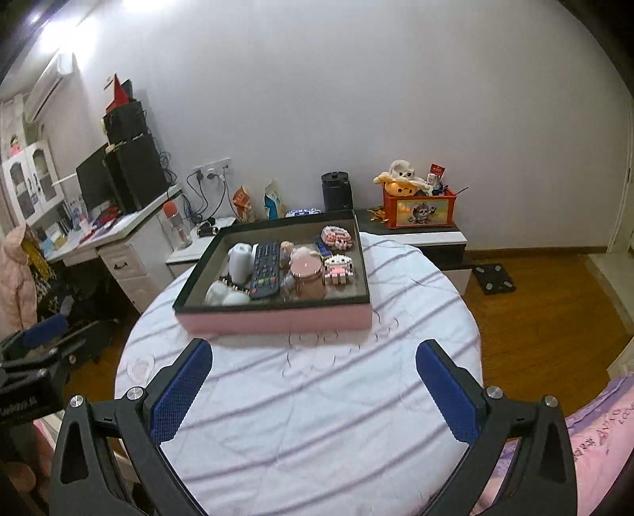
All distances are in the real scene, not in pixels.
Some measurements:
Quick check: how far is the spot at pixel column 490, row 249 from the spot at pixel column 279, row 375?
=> 1.641 m
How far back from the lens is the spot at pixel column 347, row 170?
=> 1.142 m
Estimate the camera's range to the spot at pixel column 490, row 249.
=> 1.319 m
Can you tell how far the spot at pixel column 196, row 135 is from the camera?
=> 1.053 m
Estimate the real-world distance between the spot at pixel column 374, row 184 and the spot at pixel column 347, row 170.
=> 0.158 m
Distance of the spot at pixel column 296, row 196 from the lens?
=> 1.251 m
